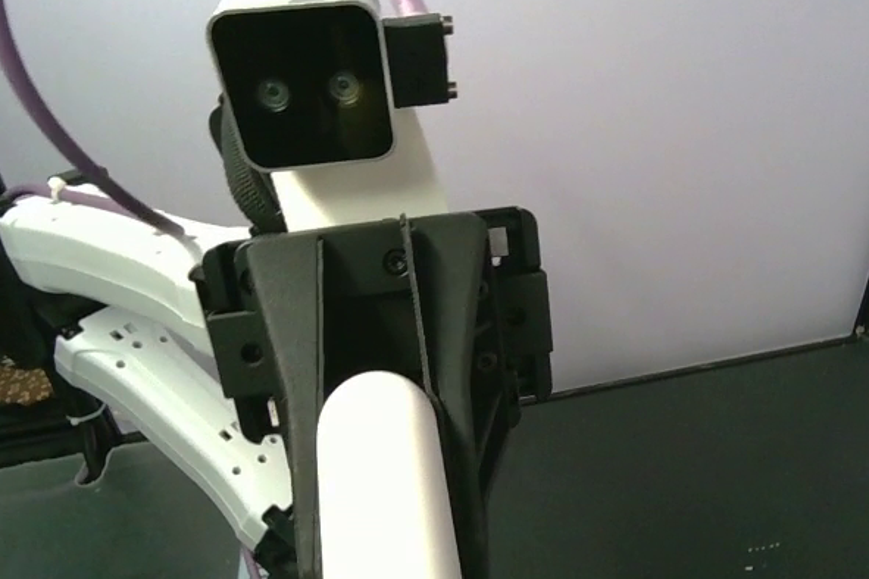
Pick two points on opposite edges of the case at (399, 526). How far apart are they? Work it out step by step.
Real span ≈ 2.4 cm
Edge pixels: (320, 532), (454, 523)
Span in the image = sqrt((454 - 320)^2 + (532 - 523)^2) = 134 px
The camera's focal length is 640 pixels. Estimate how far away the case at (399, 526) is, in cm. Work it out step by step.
Depth = focal length * real span / span in the image = 640 * 2.4 / 134 = 11.5 cm
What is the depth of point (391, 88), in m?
0.173
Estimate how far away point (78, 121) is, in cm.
55.3
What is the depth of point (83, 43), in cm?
52.5
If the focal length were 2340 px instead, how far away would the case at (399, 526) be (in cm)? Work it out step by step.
Depth = focal length * real span / span in the image = 2340 * 2.4 / 134 = 41.9 cm
